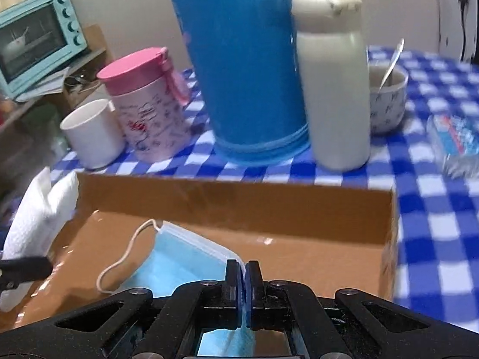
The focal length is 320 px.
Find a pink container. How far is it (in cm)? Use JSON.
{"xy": [150, 95], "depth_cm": 37.4}
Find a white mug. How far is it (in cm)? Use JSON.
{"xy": [92, 131], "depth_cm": 41.6}
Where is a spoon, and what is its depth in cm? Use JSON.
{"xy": [391, 69], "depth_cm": 34.7}
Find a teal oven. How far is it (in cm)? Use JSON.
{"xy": [35, 36], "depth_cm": 88.4}
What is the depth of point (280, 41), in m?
0.294
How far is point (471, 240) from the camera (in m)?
0.226
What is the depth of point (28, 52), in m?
0.867
